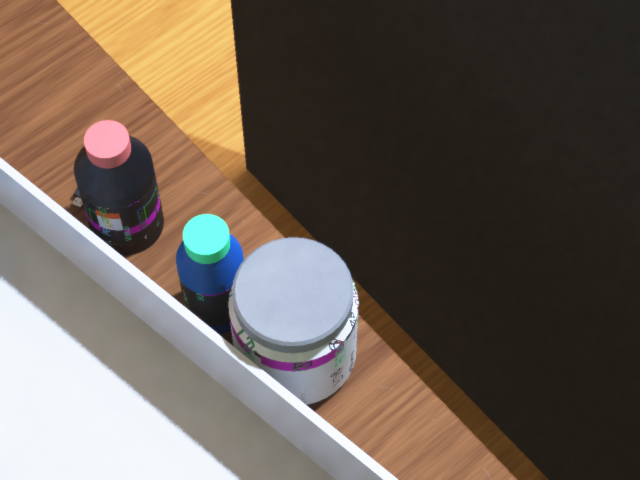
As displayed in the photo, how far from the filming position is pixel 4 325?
1032mm

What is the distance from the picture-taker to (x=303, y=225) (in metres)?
1.82

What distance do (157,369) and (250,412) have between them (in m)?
0.07

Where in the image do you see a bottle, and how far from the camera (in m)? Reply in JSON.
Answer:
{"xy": [208, 269], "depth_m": 0.957}

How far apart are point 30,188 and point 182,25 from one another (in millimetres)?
1010

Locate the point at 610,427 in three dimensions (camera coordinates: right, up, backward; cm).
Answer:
(28.7, -18.5, -144.2)

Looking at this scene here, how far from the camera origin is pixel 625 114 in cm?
107.7

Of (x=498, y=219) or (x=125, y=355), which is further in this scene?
(x=498, y=219)

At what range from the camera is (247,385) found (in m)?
0.96

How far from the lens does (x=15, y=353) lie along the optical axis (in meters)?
1.02

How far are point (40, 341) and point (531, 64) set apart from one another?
43.3 cm

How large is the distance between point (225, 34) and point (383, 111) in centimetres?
60.1

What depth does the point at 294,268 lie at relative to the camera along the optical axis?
3.098ft

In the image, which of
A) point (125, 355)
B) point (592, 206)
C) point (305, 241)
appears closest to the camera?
point (305, 241)

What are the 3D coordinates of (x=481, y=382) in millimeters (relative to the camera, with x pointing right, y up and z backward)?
(183, -161, -1655)

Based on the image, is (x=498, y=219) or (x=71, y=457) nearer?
(x=71, y=457)

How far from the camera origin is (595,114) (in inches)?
43.72

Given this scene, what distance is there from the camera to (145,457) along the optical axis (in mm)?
984
